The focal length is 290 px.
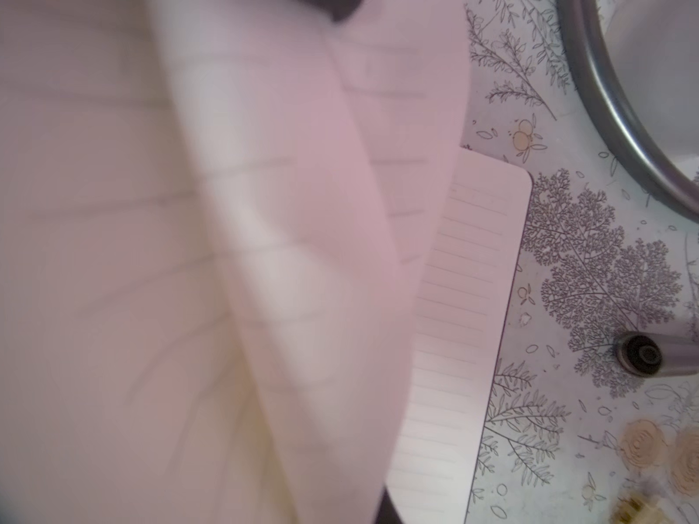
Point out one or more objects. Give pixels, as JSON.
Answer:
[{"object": "tape roll", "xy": [691, 67]}, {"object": "blurred page", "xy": [147, 271]}]

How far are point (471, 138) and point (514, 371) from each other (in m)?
0.130

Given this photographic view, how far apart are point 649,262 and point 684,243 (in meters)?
0.034

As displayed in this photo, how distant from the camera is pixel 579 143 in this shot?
190 millimetres

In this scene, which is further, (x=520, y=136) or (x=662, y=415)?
(x=662, y=415)

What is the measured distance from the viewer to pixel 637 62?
0.654 feet

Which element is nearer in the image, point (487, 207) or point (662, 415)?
point (487, 207)

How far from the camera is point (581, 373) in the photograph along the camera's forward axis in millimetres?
191

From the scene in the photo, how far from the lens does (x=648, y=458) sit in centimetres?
20.4

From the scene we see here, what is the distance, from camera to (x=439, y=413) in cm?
16.6

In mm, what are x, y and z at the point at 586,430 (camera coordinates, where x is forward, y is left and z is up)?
(191, -147, -98)

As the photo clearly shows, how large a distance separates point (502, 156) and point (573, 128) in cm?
5.5

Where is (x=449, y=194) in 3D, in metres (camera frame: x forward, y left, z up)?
(0.167, -0.055, 0.035)

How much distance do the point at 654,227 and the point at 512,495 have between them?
0.186 m

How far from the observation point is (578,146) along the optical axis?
19.0 cm

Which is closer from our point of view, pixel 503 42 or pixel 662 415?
pixel 503 42

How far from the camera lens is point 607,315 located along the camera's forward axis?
0.196 meters

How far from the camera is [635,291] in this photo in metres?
0.202
